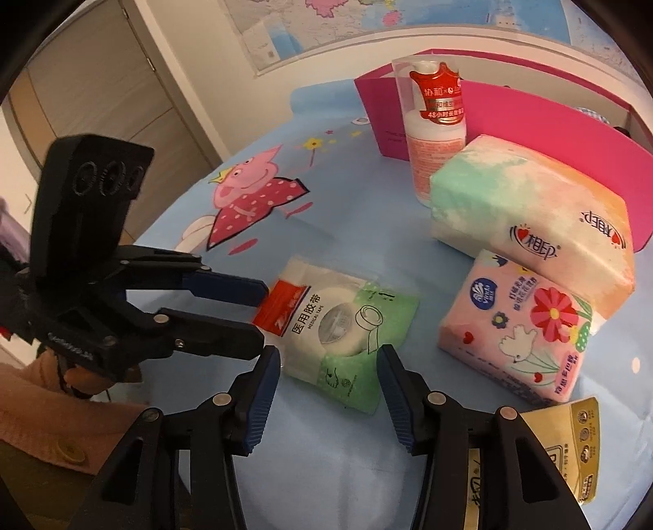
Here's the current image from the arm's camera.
Of the pair the spot at pixel (511, 215) and the spot at pixel (434, 243), the one farther out is the spot at pixel (434, 243).
The z-distance from the camera to the spot at pixel (215, 333) is 10.5 centimetres.
The spot at pixel (329, 283) and the spot at pixel (120, 328) differ in depth, and the closer of them is the spot at pixel (120, 328).
The spot at pixel (252, 109) sits 72.4 centimetres from the camera.
The spot at pixel (491, 304) sits 9.7 centimetres from the camera.
